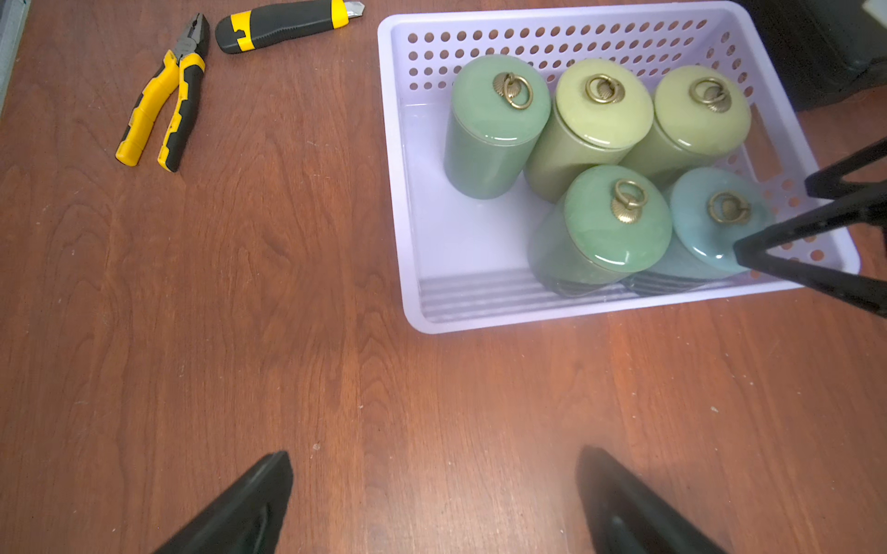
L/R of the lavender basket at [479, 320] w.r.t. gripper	right
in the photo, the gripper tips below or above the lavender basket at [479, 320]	below
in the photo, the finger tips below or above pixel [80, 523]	above
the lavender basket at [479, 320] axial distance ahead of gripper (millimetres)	111
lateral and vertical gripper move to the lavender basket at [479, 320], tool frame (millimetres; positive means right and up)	(28, -25)
